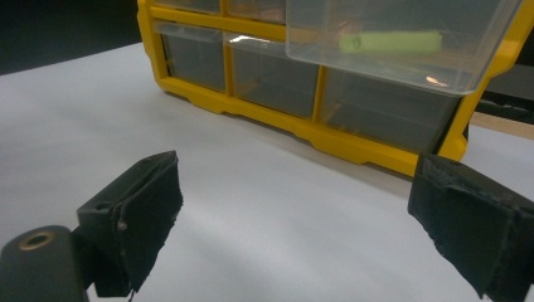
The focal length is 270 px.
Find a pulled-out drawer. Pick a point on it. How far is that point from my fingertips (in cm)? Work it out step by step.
Where the fingertips would meet: at (288, 166), depth ≈ 11.2 cm
Pulled-out drawer: at (378, 69), depth ≈ 16.3 cm
Forward = object depth − fingertip depth = 16.3 − 11.2 = 5.1 cm
Right of the fingertips ≈ 5.8 cm
Down from the fingertips ≈ -5.5 cm
Total distance = √(forward² + right² + down²) = √(5.1² + 5.8² + (-5.5)²) = 9.5 cm
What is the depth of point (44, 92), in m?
0.418
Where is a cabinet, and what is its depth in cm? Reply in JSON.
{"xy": [328, 142], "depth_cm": 29.0}
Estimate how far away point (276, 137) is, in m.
0.322
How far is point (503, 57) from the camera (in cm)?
17.9
